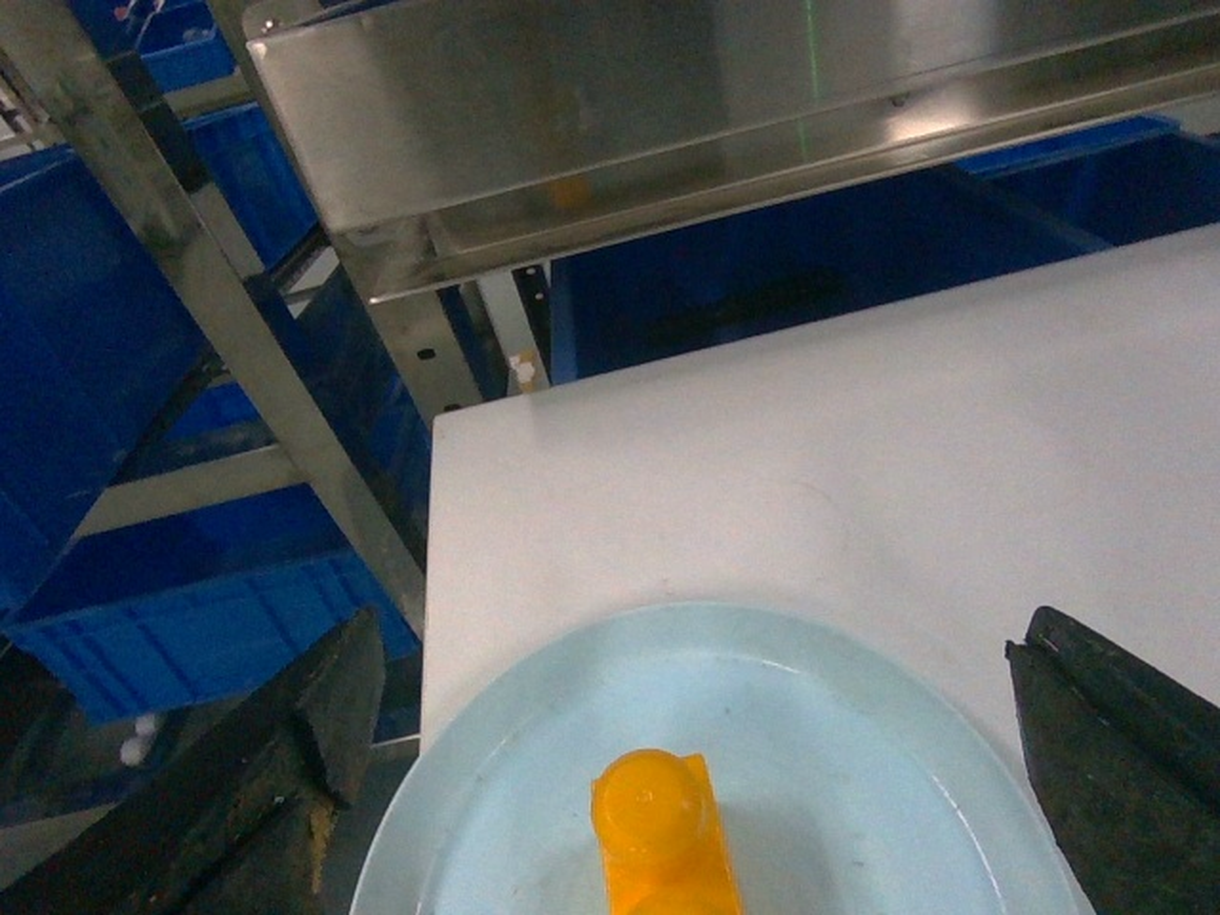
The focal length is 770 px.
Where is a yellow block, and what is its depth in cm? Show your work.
Location: (666, 839)
Opposite edges: (600, 848), (720, 826)
Size in pixels = sqrt((720 - 600)**2 + (848 - 826)**2) = 122 px
Physical size ~ 2.8 cm
Depth = focal length * physical size / size in pixels = 770 * 2.8 / 122 = 17.7 cm
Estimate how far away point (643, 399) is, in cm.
36.9
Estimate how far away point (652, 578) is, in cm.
29.2
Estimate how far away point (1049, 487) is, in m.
0.29
